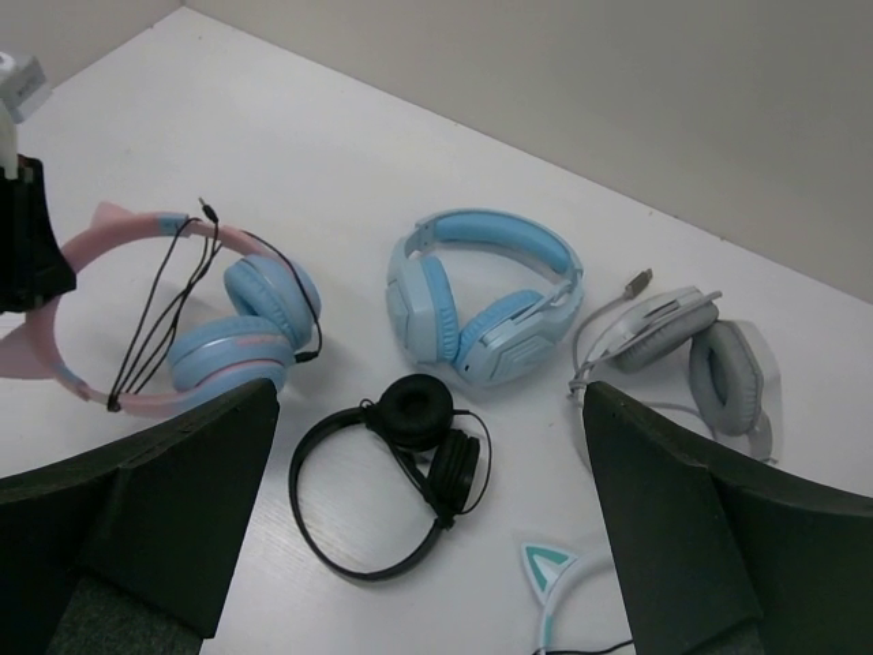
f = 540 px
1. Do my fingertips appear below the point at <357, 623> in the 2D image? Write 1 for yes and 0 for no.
0
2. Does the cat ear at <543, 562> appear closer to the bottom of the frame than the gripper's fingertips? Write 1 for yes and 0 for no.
1
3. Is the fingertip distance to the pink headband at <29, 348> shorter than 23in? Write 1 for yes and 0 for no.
1
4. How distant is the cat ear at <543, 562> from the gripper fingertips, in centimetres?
~35.6cm
